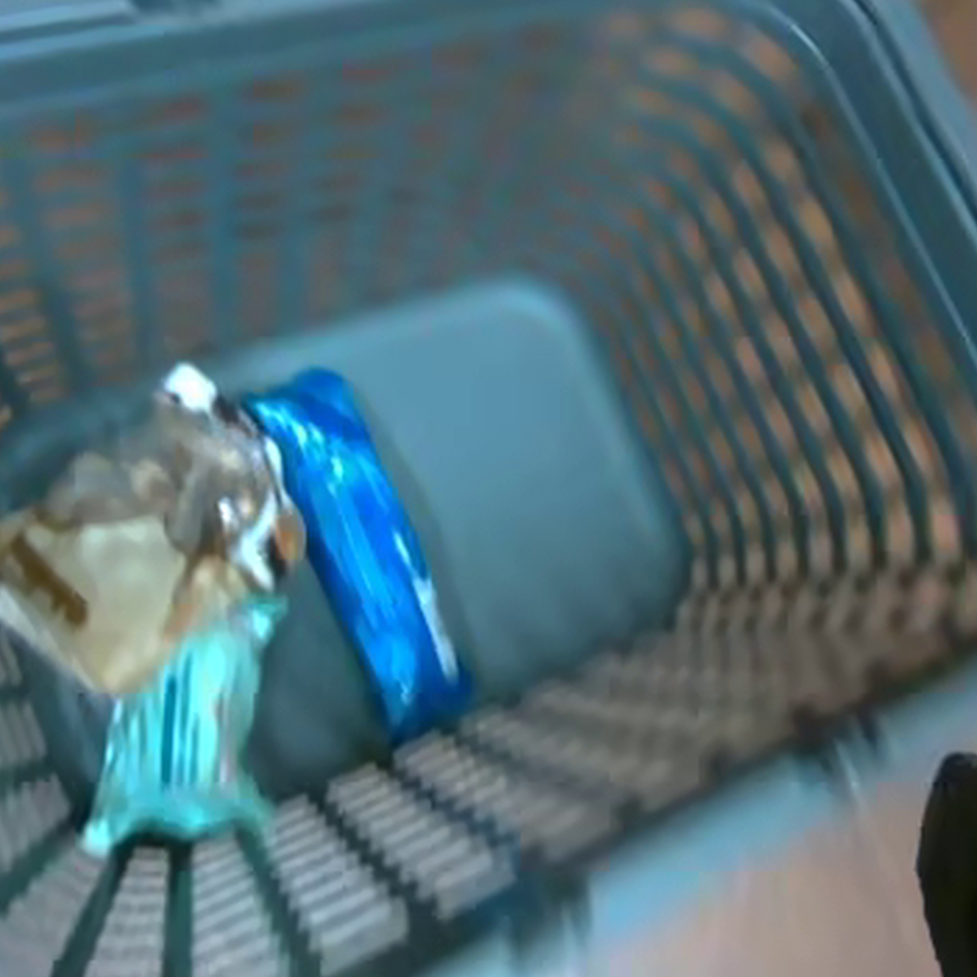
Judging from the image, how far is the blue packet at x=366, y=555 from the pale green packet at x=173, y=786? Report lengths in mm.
142
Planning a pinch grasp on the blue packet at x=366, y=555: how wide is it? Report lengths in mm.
55
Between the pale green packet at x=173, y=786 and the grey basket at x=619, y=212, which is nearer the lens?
pale green packet
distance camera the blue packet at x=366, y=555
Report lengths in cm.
46.4
